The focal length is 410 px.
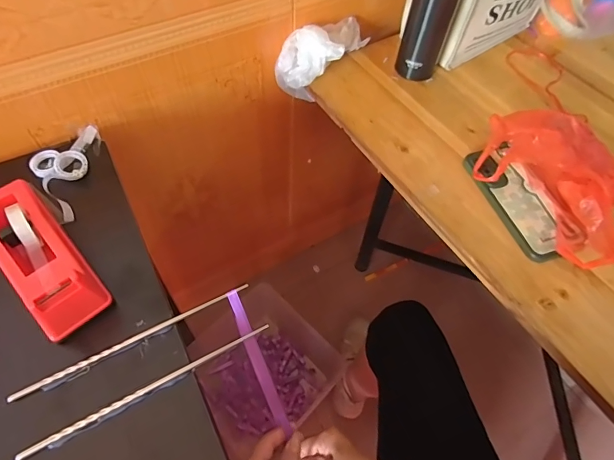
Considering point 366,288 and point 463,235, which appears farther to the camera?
point 366,288

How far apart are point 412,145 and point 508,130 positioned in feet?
0.41

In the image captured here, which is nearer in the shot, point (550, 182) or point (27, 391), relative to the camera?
point (27, 391)

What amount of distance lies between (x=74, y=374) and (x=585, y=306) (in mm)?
521

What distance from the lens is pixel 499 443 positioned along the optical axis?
114.4cm

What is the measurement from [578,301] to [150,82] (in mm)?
595

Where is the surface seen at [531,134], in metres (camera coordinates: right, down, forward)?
(0.291, -0.127, 0.529)

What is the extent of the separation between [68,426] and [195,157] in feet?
1.53

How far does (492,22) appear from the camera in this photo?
625 mm

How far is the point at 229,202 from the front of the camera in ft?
2.99

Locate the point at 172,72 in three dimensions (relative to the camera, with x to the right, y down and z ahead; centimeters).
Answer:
(-19.1, -22.7, 56.2)

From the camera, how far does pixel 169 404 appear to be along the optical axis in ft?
1.23

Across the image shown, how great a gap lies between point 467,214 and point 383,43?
1.180ft

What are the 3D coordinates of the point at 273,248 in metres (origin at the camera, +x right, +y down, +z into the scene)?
(-0.099, 0.044, 1.214)

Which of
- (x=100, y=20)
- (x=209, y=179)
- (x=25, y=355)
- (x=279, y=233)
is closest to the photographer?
(x=25, y=355)

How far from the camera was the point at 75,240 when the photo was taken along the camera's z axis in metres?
0.46

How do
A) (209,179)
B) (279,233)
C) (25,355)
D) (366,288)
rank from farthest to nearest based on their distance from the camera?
(366,288), (279,233), (209,179), (25,355)

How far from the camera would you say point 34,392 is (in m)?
0.38

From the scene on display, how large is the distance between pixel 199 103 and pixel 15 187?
0.30m

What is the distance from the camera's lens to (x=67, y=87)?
1.660 ft

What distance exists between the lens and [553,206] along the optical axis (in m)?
0.51

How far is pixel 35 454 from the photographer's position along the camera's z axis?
0.35m

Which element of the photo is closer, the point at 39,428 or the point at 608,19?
the point at 39,428
